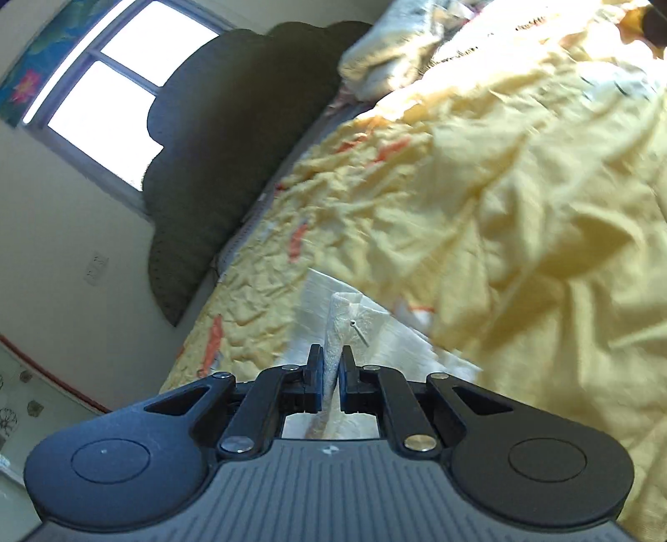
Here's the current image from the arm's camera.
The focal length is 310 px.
Question: Estimate the distance that separates pixel column 550, row 399 and pixel column 396, row 56. [inches] Digits only.
Answer: 30.2

Question: Between pixel column 359, row 89 and pixel column 154, row 181, how far is it? [inches] Digits only.
Answer: 41.3

Question: Depth estimate for pixel column 359, row 89, please. [inches] Digits only.
Answer: 30.2

Question: Of the two, pixel column 396, row 56 and pixel column 154, row 181, which one is farther back?
Answer: pixel column 154, row 181

Question: Estimate the extra distance from the camera to pixel column 337, row 136 compared with pixel column 550, row 399. [inches] Digits only.
Answer: 21.9

Question: Tell me the distance between the camera and pixel column 447, row 105. [inches] Digits only.
Answer: 13.1

Question: Pixel column 447, row 105 and pixel column 275, row 55: distance? [inches] Digits only.
Answer: 57.5

